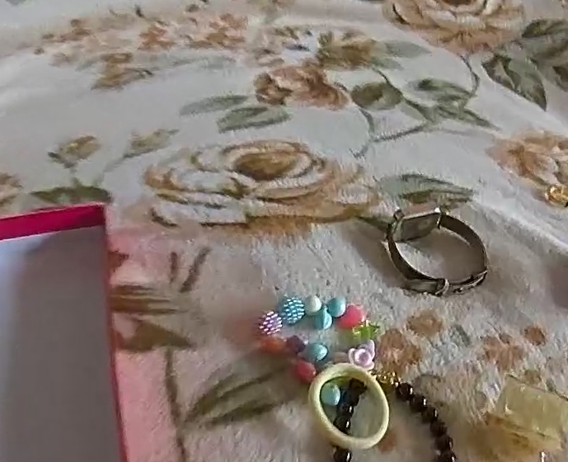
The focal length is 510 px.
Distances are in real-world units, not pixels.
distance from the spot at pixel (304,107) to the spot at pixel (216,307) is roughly 243mm
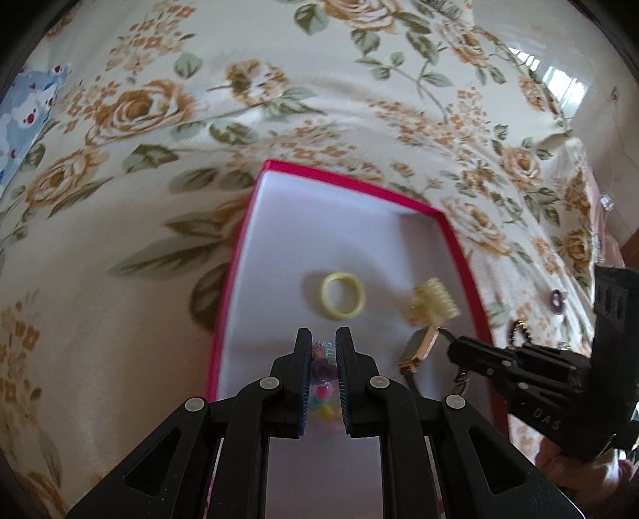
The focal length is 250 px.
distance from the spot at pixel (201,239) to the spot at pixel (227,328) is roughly 80mm
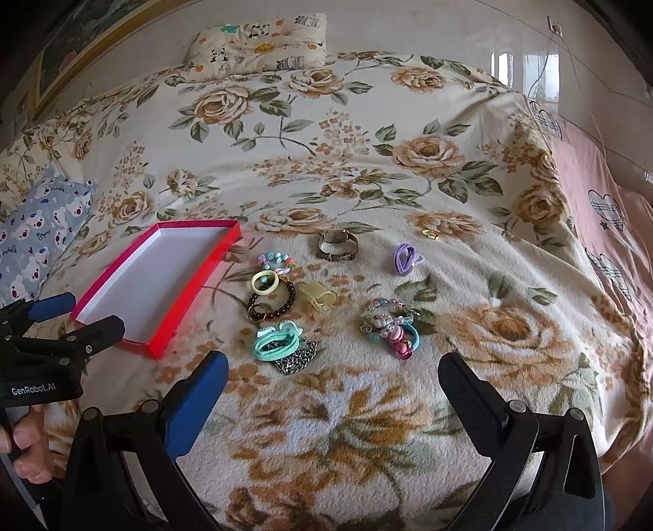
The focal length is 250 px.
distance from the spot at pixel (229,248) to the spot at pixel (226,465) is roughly 324mm
